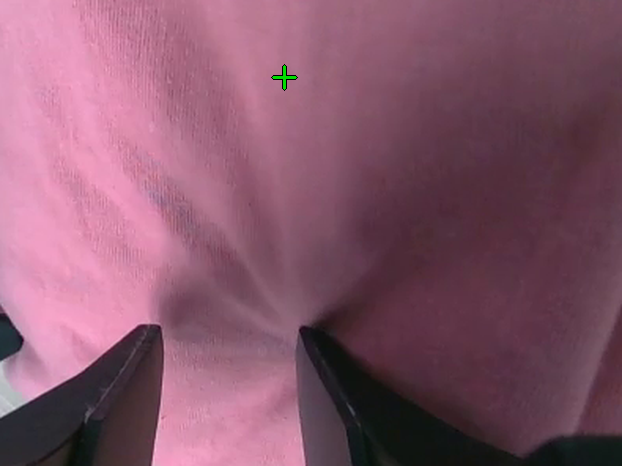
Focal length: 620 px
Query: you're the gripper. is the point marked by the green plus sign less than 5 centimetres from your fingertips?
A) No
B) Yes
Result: A)
